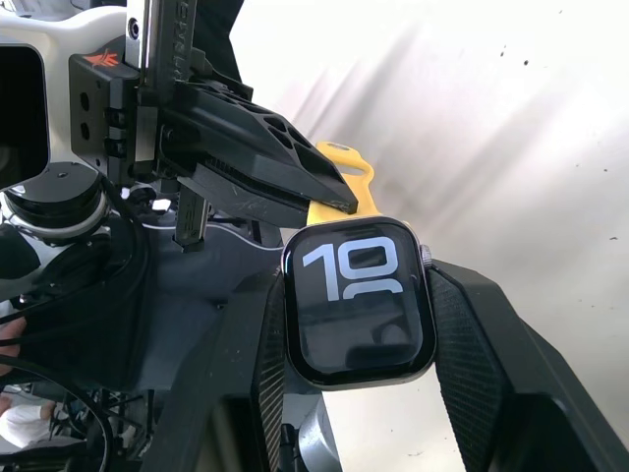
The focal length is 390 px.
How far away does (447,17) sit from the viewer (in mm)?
193

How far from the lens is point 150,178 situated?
13.5 cm

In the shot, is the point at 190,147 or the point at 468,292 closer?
the point at 468,292

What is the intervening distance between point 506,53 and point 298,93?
194 millimetres

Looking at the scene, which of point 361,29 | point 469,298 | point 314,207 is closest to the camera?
point 469,298

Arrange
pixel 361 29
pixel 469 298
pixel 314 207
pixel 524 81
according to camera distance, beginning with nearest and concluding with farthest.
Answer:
1. pixel 469 298
2. pixel 314 207
3. pixel 524 81
4. pixel 361 29

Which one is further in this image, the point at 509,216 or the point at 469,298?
the point at 509,216

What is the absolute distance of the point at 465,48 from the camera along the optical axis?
0.178 m

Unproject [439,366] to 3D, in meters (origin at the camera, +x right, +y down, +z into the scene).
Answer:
(0.029, 0.029, 0.088)

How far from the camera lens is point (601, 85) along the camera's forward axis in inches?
4.93

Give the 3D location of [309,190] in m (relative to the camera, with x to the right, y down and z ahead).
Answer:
(-0.001, -0.013, 0.109)

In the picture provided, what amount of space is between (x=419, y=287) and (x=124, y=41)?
13.0 centimetres

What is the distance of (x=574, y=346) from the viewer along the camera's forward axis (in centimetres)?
11.4

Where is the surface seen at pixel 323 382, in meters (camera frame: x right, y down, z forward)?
(0.002, 0.031, 0.084)

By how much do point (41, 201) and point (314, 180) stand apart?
21.8 centimetres

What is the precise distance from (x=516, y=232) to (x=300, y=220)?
0.079 meters

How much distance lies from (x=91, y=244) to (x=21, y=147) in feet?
0.666

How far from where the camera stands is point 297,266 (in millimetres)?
93

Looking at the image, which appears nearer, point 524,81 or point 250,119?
point 250,119

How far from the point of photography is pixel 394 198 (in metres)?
0.194

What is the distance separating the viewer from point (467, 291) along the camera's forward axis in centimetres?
7.5

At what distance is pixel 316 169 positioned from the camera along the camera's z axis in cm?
11.5

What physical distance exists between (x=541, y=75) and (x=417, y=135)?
59mm
